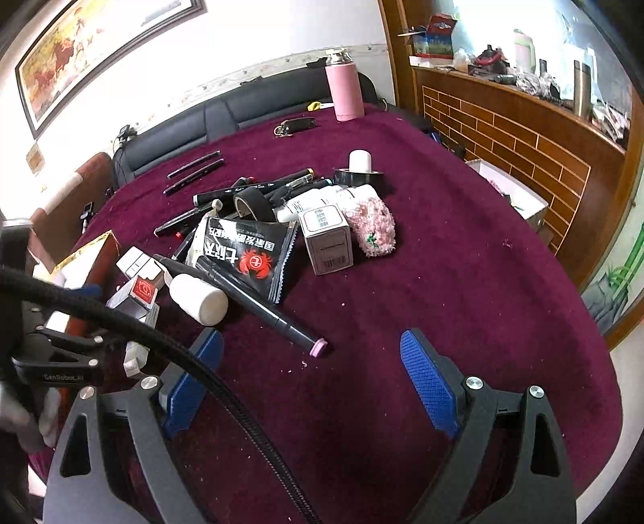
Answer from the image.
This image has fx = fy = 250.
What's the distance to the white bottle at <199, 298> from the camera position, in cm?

roughly 18.5 centimeters

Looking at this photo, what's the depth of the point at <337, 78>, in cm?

roughly 42.2 centimeters

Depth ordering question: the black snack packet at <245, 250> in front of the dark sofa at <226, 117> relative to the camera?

yes

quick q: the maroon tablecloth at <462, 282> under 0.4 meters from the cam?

yes

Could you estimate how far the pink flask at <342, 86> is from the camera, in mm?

roughly 434 millimeters

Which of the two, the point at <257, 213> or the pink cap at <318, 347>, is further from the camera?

the point at <257, 213>

